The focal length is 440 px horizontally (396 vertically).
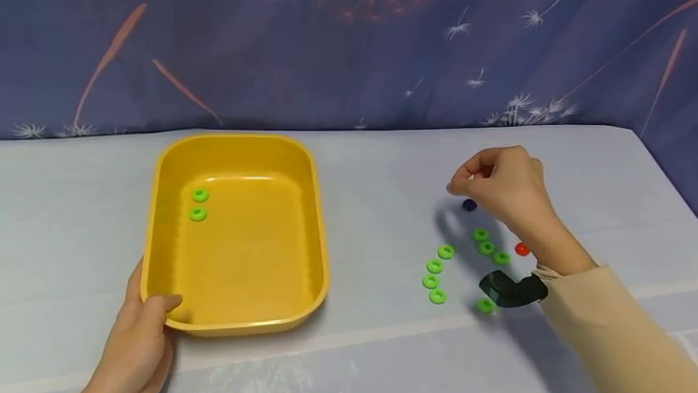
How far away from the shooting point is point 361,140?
29.96 inches

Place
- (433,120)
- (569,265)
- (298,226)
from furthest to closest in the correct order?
(433,120) → (298,226) → (569,265)

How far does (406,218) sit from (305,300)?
0.202 meters

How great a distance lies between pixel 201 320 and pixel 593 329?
0.337 m

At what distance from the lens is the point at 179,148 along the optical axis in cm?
45.1

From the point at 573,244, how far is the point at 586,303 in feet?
0.181

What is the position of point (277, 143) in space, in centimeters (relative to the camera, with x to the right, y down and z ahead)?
(-7.7, -6.3, 48.1)

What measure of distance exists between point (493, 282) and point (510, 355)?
3.68 inches

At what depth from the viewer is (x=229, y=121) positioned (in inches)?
22.63

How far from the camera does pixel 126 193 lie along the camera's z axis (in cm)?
47.6

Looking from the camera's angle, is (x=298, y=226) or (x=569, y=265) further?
(x=298, y=226)

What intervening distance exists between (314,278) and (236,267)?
8.3 cm

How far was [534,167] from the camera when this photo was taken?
0.409 metres

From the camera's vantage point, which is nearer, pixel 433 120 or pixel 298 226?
pixel 298 226

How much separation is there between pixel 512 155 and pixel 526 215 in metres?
0.074

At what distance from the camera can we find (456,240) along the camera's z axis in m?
0.508

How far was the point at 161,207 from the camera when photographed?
0.425 metres

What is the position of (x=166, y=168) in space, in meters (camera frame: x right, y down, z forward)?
(-0.183, -0.031, 0.441)

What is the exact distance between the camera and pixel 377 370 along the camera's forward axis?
1.310ft

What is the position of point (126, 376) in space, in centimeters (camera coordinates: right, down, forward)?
(-16.2, 14.4, 29.6)

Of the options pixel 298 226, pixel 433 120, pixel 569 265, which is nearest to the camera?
pixel 569 265

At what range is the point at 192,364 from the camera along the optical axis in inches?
14.93
